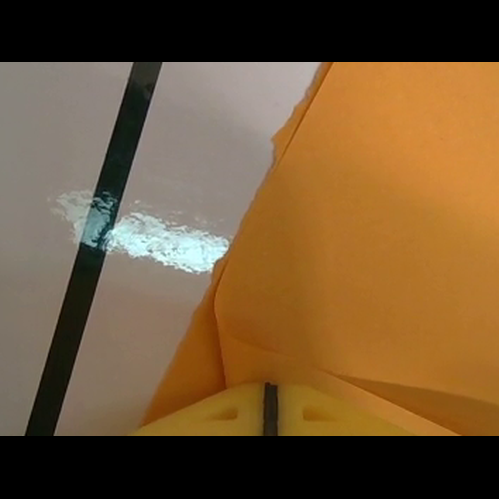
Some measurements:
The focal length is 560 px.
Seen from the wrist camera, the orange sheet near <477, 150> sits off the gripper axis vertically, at 34 mm up.
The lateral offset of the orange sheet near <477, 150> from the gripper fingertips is 41 mm to the right.
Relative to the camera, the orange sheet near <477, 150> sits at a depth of 109 mm.
